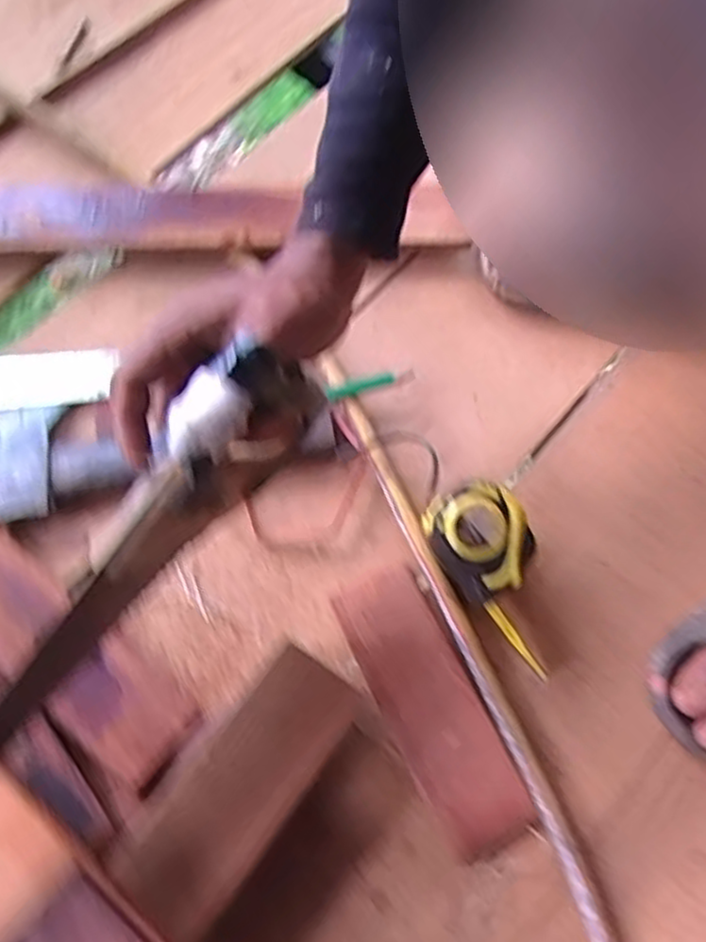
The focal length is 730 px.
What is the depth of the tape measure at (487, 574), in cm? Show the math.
Opposite edges: (452, 489), (547, 678)
True size ≈ 15.0 cm
Size in pixels = sqrt((547 - 452)^2 + (678 - 489)^2) = 212 px
Depth = focal length * true size / size in pixels = 730 * 15.0 / 212 = 51.7 cm
